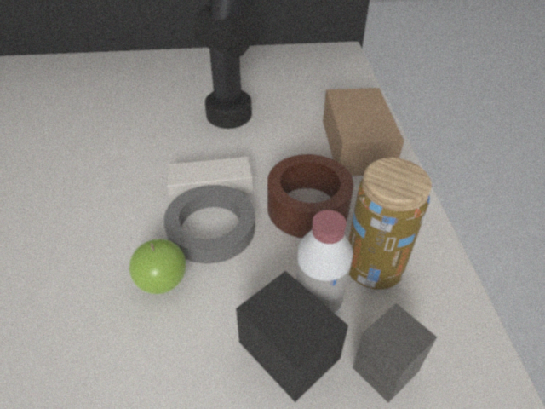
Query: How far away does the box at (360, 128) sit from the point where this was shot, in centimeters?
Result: 63 cm.
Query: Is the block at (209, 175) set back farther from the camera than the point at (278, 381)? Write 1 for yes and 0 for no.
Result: 1
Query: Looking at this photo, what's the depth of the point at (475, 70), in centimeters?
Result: 263 cm.
